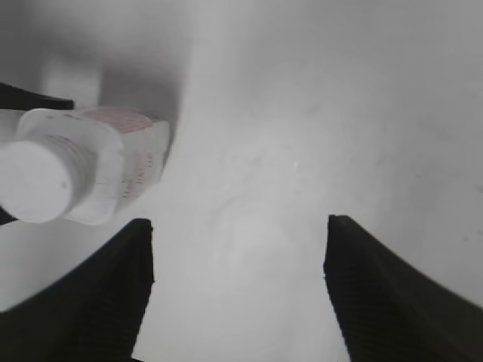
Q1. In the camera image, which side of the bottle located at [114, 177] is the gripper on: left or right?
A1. right

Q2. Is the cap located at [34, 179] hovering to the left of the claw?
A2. yes

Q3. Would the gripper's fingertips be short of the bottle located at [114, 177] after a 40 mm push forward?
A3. yes

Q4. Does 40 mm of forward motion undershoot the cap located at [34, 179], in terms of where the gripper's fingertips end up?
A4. yes

